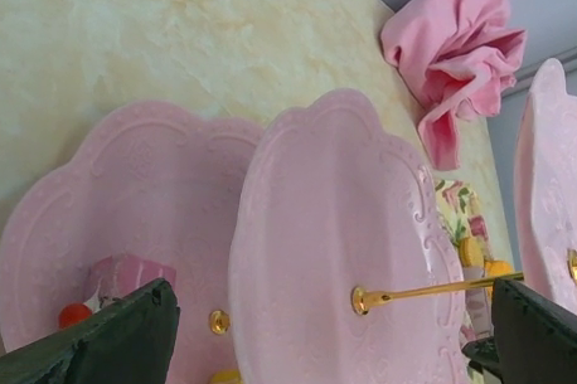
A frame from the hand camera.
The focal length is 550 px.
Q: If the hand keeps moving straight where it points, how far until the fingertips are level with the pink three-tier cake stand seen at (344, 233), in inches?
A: ~3.5 in
